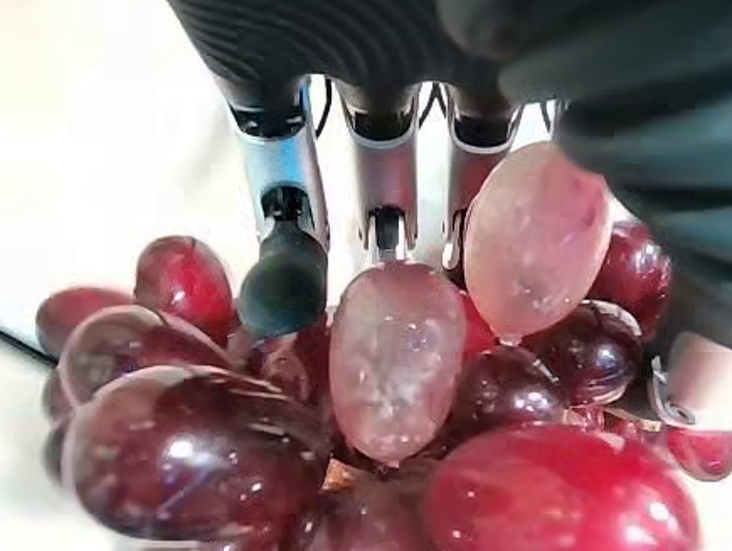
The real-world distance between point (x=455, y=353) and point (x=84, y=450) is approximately 49 mm.
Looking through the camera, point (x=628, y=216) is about 104 mm away.
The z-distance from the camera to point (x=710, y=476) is 106 mm.
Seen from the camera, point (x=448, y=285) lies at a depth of 83 mm.
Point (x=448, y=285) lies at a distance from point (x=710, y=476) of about 81 mm.
